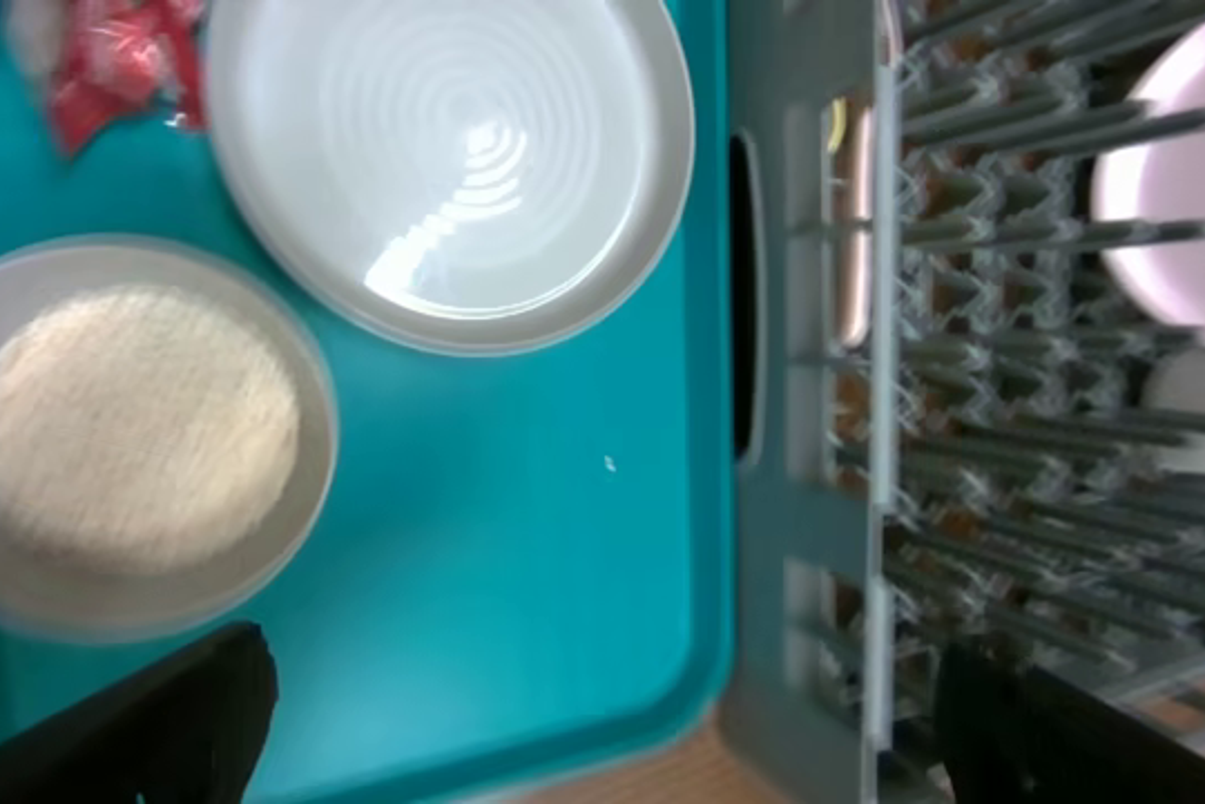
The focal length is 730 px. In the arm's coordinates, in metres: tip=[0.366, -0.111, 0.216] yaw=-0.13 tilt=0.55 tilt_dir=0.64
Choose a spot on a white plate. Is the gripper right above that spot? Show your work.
White plate: pixel (454, 135)
Spot straight below the gripper: (387, 441)
Offset right in the image ~ 0.026 m
Offset up in the image ~ 0.123 m
Image right, in the arm's axes = (cos(yaw), sin(yaw)) = (cos(-0.13), sin(-0.13)) = (0.992, -0.130)
Image up, in the arm's axes = (-sin(yaw), cos(yaw)) = (0.130, 0.992)
Move = offset right * image right + offset up * image up = 0.026 * (0.992, -0.130) + 0.123 * (0.130, 0.992) = (0.042, 0.119) m
Target = tip + move = (0.366, -0.111) + (0.042, 0.119) = (0.408, 0.008) m
Distance to move = sqrt(0.042**2 + 0.119**2) = 0.126 m
Lined up (within 0.02 m)? 0.126 >= 0.02, so no
